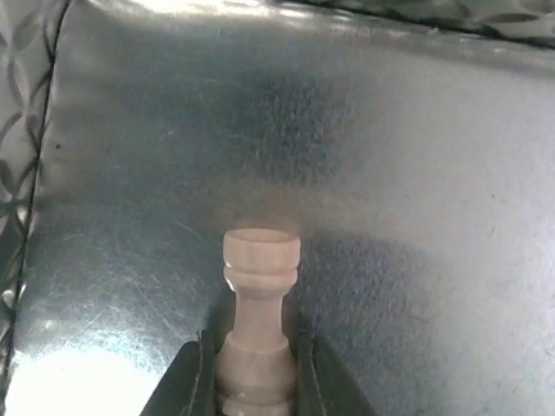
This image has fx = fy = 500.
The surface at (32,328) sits 10 centimeters from the camera.
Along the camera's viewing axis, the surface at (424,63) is 9 centimeters out.
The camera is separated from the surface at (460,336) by 10 centimeters.
